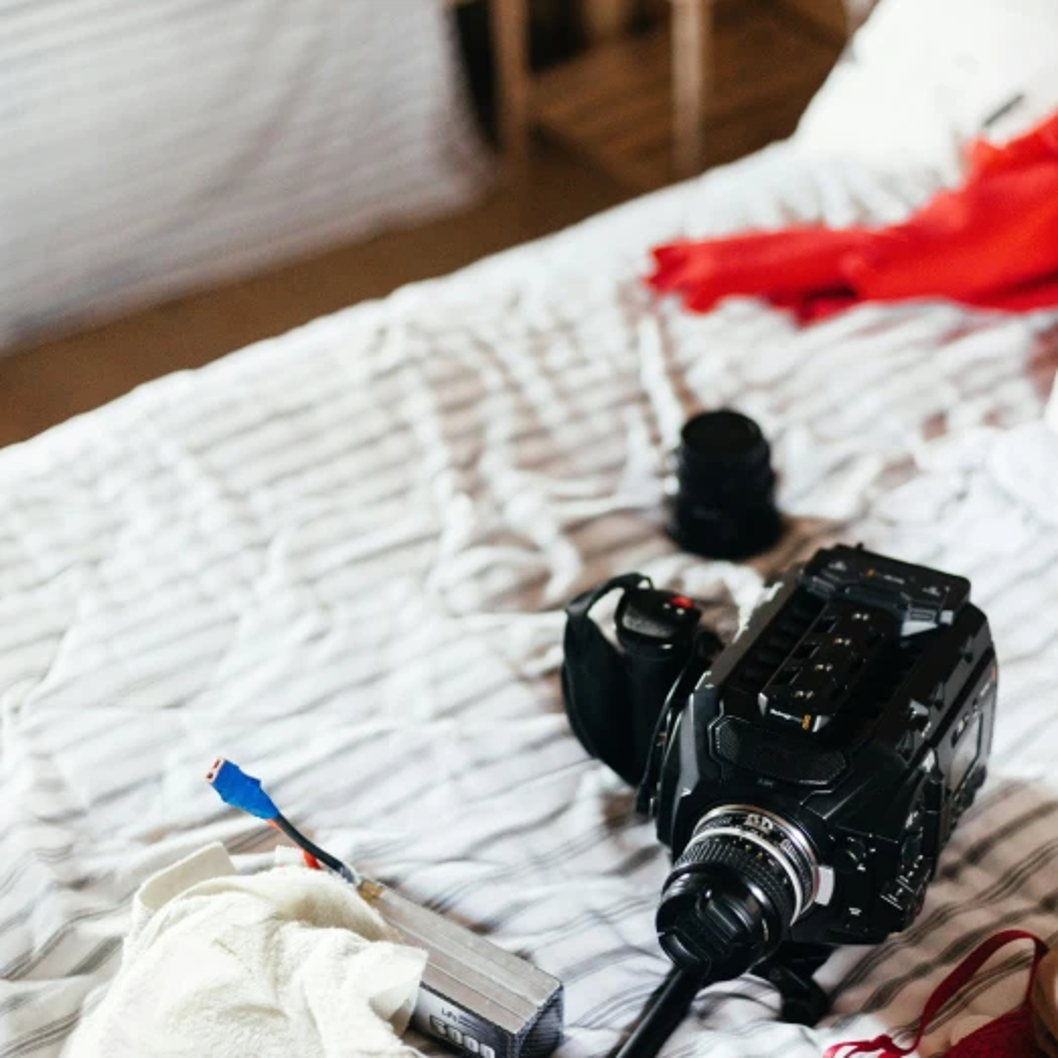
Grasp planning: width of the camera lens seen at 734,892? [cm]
about 6.0 cm
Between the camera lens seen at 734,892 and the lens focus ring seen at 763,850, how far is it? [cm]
about 2.4 cm
